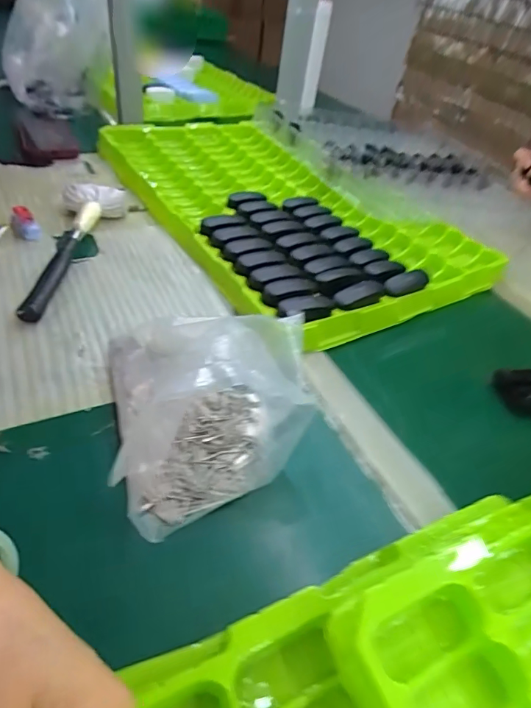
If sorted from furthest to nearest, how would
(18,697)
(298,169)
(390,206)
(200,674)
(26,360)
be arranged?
(298,169) → (390,206) → (26,360) → (200,674) → (18,697)

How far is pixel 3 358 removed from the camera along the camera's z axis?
40.2 centimetres

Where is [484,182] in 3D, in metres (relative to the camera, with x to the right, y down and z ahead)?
(0.413, -0.324, 0.829)

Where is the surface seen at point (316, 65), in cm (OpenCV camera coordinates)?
(10.6, -59.8, 91.3)

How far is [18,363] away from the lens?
397 mm

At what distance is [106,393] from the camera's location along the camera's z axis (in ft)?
1.252

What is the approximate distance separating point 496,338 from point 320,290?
199 mm

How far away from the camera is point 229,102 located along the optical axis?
1.052 metres

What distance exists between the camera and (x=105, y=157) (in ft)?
2.351

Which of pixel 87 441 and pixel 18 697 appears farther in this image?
pixel 87 441

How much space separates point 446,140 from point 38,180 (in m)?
0.828

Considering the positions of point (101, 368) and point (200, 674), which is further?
point (101, 368)

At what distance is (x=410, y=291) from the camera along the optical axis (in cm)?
52.2

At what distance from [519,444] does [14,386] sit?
0.477 m

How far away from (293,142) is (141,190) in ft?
1.020

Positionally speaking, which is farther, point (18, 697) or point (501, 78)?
point (501, 78)

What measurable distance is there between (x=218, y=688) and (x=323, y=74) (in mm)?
1491

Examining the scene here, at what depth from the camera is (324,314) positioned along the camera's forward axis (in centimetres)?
45.9

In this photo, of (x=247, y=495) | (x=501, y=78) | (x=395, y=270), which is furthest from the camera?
(x=501, y=78)

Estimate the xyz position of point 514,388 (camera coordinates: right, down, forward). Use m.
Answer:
(0.258, 0.035, 0.455)

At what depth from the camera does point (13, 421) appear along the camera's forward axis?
1.153ft

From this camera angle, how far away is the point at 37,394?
0.369 m

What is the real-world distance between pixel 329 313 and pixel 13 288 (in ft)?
1.082
